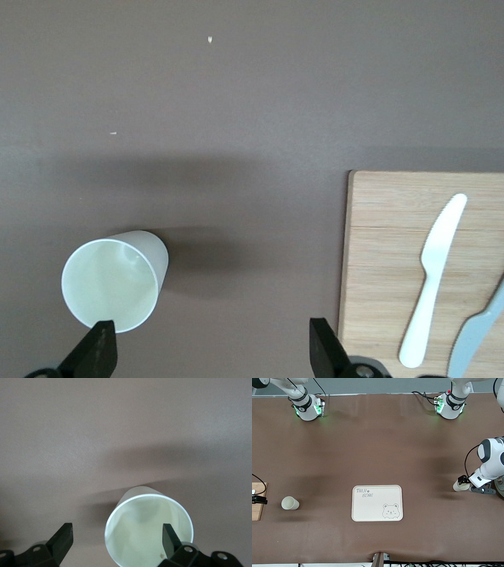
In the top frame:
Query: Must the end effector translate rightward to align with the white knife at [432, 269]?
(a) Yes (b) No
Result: (a)
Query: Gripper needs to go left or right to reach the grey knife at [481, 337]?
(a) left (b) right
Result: (b)
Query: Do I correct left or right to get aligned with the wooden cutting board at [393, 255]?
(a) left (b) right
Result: (b)
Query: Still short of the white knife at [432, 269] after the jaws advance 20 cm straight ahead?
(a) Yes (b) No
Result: (b)
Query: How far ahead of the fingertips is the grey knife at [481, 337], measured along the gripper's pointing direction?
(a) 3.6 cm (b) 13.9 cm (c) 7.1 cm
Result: (b)
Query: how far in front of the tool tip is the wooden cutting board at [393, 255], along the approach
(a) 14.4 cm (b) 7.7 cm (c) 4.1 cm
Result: (a)
